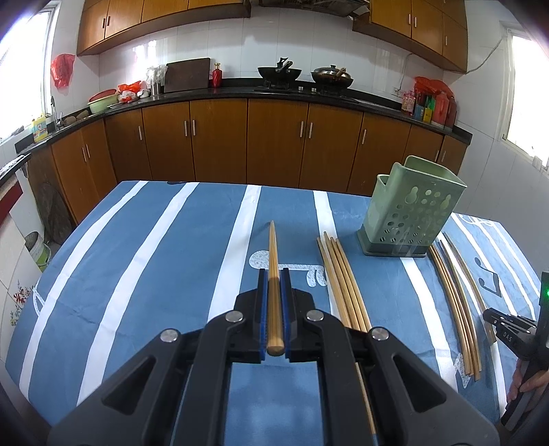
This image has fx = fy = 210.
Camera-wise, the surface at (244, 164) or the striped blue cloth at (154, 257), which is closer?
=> the striped blue cloth at (154, 257)
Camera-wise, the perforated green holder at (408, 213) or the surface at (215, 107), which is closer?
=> the perforated green holder at (408, 213)
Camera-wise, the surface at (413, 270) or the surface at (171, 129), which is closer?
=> the surface at (413, 270)
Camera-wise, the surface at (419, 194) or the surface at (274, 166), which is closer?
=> the surface at (419, 194)
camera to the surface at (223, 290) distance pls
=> 229 mm
